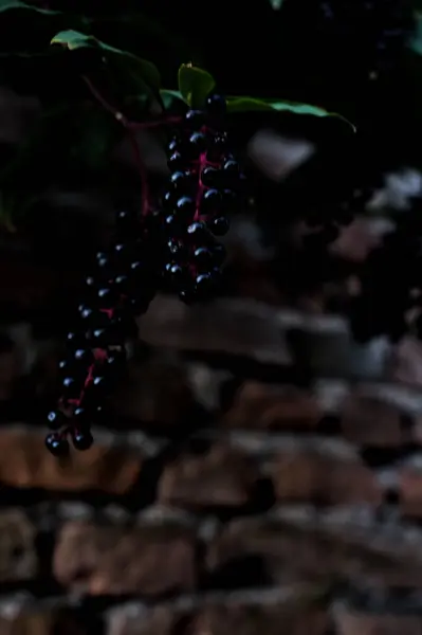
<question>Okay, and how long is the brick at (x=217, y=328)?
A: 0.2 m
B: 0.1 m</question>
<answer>A</answer>
